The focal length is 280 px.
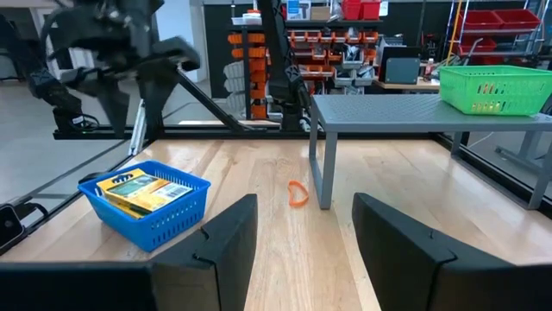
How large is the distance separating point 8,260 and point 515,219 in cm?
65.5

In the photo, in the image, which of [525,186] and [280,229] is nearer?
[280,229]

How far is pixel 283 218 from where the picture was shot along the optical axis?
40.2 centimetres

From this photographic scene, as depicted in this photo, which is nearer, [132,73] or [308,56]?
[132,73]

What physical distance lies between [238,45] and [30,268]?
114.83 inches

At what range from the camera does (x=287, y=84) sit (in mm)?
658

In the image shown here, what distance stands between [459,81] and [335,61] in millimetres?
1897

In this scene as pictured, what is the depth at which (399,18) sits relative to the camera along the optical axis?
3.619m

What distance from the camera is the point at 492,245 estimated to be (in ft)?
1.113

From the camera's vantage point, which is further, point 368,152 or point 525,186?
point 368,152

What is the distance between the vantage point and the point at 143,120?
2.218ft

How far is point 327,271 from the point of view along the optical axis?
305 mm

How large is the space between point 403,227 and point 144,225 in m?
0.311

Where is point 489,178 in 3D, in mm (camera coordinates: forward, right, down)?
(502, 386, 40)

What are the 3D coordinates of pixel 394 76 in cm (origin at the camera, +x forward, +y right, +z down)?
(206.1, 87.3, -59.4)

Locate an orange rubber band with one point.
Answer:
(297, 194)

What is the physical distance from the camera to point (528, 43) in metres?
3.478

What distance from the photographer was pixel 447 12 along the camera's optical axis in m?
3.527
